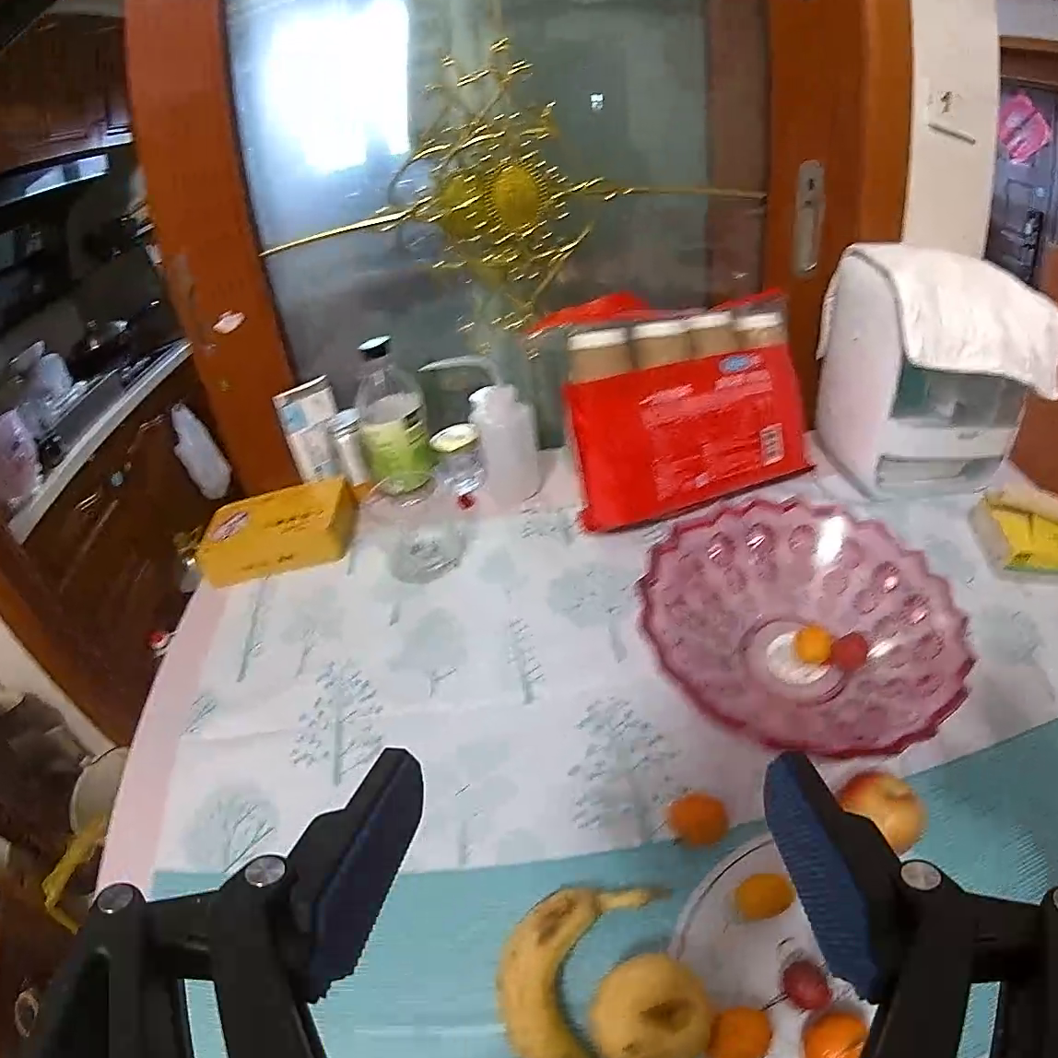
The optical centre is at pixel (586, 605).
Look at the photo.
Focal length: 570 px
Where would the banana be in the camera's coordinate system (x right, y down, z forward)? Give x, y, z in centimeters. (-2.4, 19.1, 29.8)
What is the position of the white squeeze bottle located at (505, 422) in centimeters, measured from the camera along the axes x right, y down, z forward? (-8.5, -20.1, 57.3)
